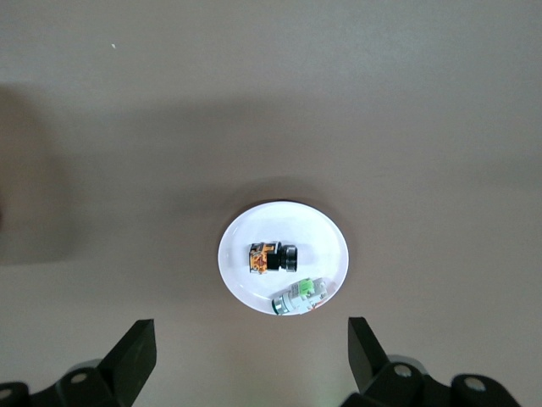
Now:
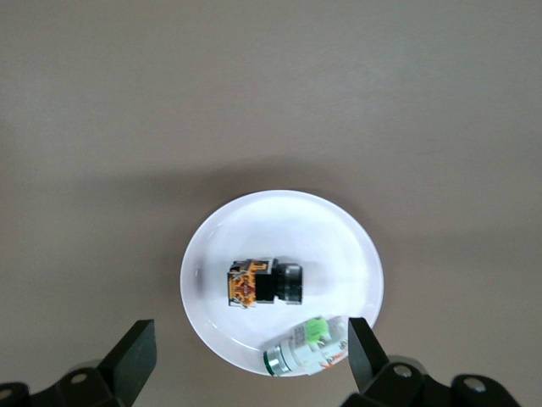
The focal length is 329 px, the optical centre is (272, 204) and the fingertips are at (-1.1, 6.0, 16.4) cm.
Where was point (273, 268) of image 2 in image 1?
[278, 250]
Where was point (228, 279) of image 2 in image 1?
[249, 256]
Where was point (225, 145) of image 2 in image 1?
[246, 169]
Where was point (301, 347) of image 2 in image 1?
[295, 297]
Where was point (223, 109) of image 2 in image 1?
[245, 145]
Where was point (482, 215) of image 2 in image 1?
[415, 216]
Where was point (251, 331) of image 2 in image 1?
[264, 288]
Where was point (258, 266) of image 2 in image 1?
[268, 248]
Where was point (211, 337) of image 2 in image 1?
[238, 292]
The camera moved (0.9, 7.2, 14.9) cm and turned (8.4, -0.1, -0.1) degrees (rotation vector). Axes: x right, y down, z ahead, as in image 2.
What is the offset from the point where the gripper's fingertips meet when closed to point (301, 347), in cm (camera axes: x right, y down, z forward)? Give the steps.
In image 1: (295, 297)
Lens distortion: small
With the camera's turn undone = (295, 297) rotated by (-8.4, 0.1, 0.1) degrees = (297, 352)
Parallax in y = 352 - 347 = 5 px, too small to triangulate
Estimated depth ≈ 29.8 cm
Right of the camera = (x - centre x) × depth / focal length = (301 - 272) × 29.8 / 329 = 2.6 cm
Down from the camera = (y - centre y) × depth / focal length = (347 - 204) × 29.8 / 329 = 13.0 cm
From the fingertips = (right, down, depth) - fingertips = (2.6, 13.0, 29.8) - (-1.1, 6.0, 16.4) = (3.7, 7.0, 13.4) cm
Between the fingers? no
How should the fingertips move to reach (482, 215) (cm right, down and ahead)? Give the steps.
In image 1: (415, 216)
Lens distortion: small
With the camera's turn undone = (415, 216) rotated by (-8.4, 0.1, 0.1) degrees = (418, 265)
Parallax in x = 418 - 482 = -64 px
Pixels from centre = 418 - 272 = 146 px
Depth = (focal length × move right - pixels from centre × move ahead) / parallax = (329 × 0.9 - 146 × 14.9) / (-64) = (296.1 - 2175.4) / (-64) = -1879.3 / (-64) = 29.4 cm
Right of the camera = (x - centre x) × depth / focal length = (482 - 272) × 29.4 / 329 = 18.8 cm
Down from the camera = (y - centre y) × depth / focal length = (215 - 204) × 29.4 / 329 = 1.0 cm
From the fingertips = (right, down, depth) - fingertips = (18.8, 1.0, 29.4) - (-1.1, 6.0, 16.4) = (19.9, -5.0, 13.0) cm
Between the fingers? no
